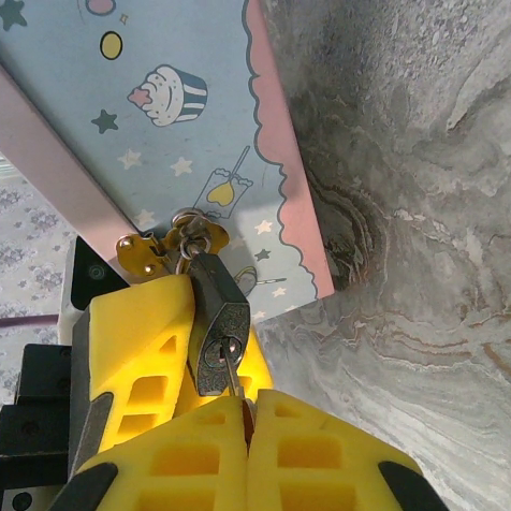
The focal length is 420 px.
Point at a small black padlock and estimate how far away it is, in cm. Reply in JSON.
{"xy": [223, 311], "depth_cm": 11.0}
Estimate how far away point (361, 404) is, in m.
0.202
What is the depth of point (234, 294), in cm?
11.2
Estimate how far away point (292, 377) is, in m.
0.323
